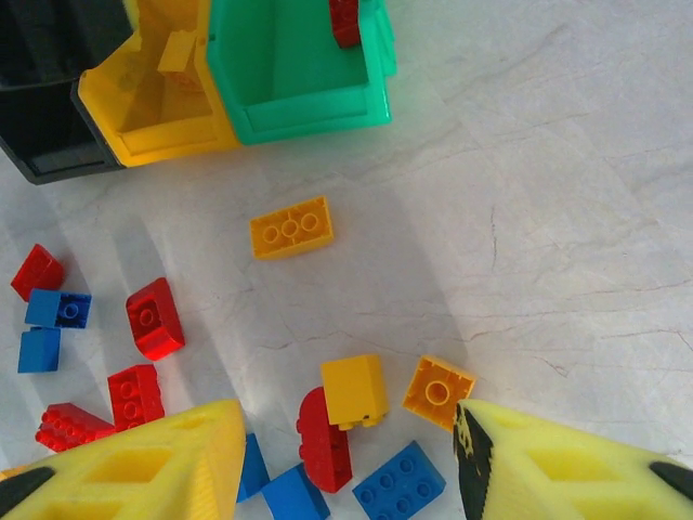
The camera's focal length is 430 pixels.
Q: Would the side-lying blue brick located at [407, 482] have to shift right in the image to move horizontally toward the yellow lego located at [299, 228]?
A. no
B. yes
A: A.
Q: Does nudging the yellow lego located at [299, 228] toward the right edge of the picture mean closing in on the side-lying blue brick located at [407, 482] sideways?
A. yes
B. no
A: A.
